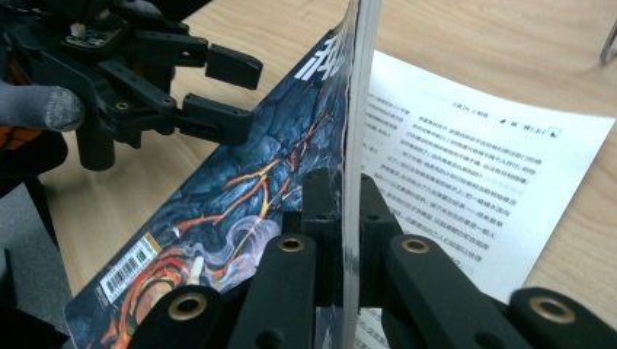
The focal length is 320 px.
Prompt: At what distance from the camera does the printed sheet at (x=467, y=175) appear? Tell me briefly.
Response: Looks like 17.1 centimetres.

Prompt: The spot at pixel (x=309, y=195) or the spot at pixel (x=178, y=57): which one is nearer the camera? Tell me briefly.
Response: That's the spot at pixel (x=309, y=195).

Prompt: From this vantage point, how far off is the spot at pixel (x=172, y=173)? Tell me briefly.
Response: 24.0 centimetres or so.

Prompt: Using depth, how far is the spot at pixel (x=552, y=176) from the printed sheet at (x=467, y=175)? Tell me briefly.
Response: Best guess: 3.8 centimetres.

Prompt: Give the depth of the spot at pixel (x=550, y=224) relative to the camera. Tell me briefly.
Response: Roughly 14.6 centimetres from the viewpoint.

